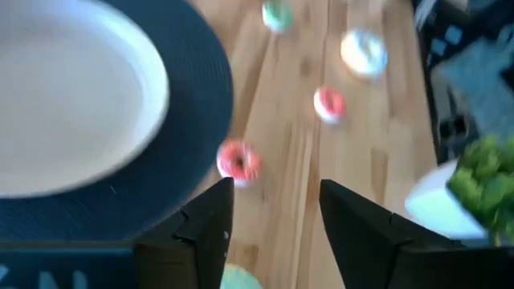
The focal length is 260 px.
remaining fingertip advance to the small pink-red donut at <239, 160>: 15.4 cm
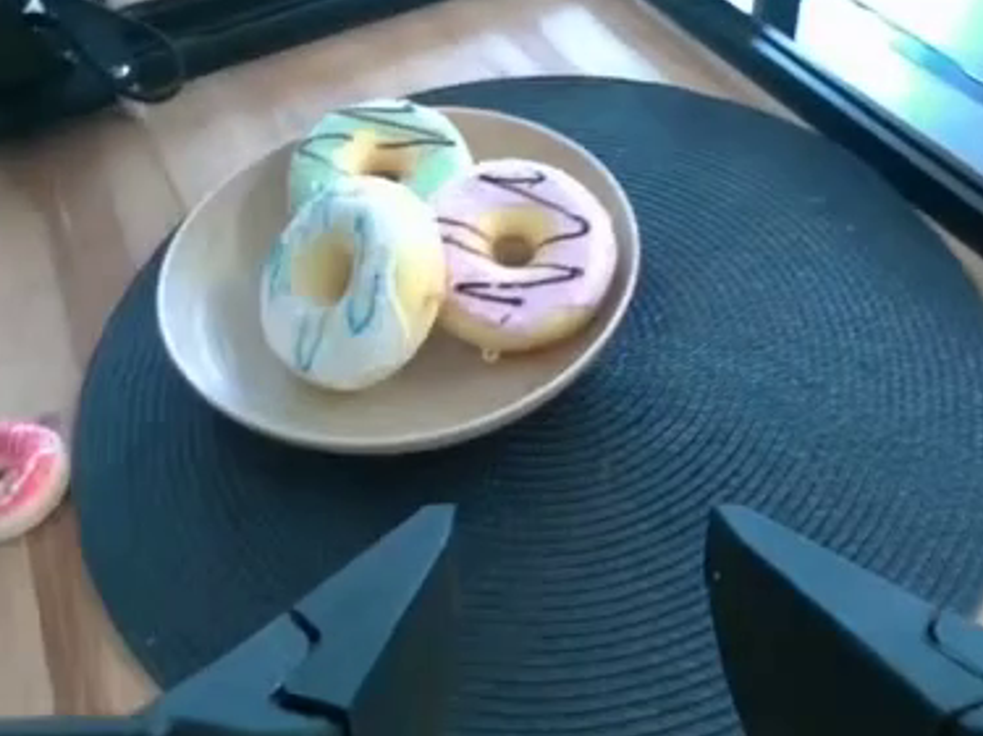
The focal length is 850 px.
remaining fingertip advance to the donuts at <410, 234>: 21.8 cm
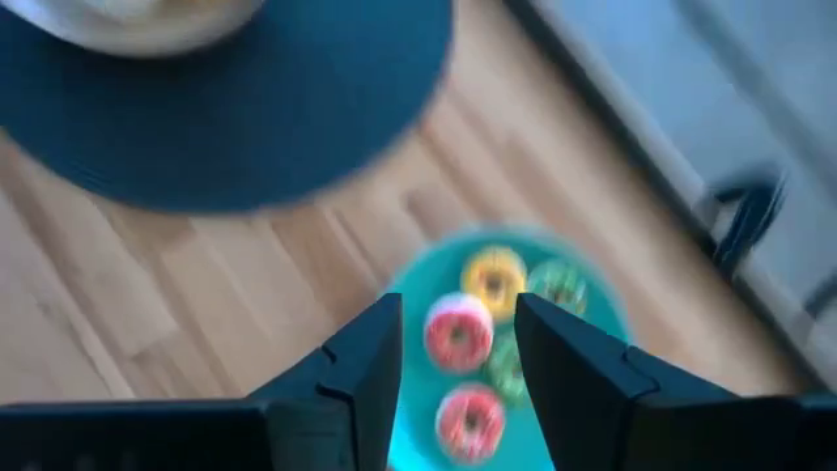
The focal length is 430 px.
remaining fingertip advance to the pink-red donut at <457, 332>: 14.4 cm
